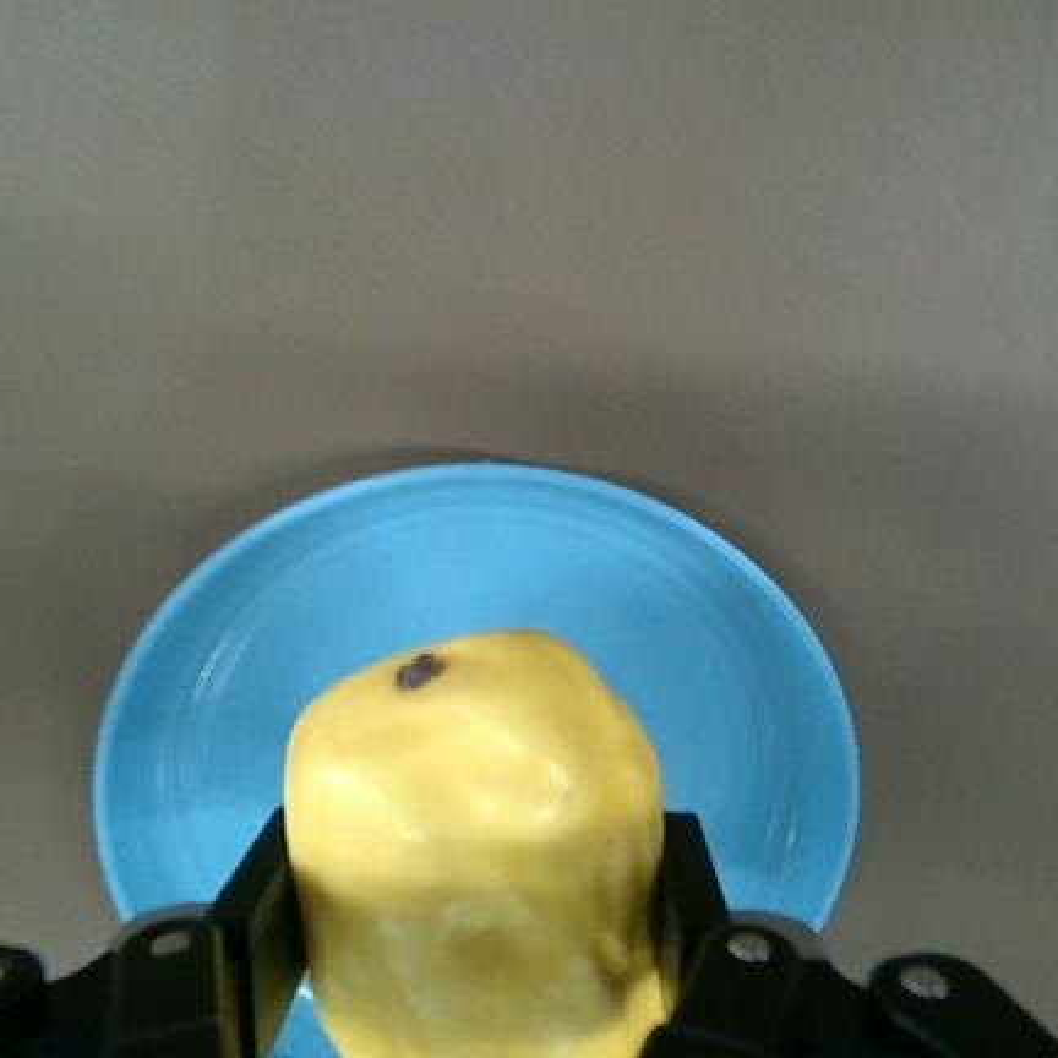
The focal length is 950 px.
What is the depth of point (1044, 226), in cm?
23.1
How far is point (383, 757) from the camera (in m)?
0.134
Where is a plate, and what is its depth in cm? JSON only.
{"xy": [745, 657], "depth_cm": 24.4}
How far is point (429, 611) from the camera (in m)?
0.242
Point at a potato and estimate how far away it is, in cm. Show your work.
Pixel: (476, 865)
Edge pixels: (295, 878), (660, 857)
Span in the image = √((660 − 295)² + (878 − 857)²) = 366 px
Real span ≈ 5.4 cm
Depth = focal length × real span / span in the image = 950 × 5.4 / 366 = 14.0 cm
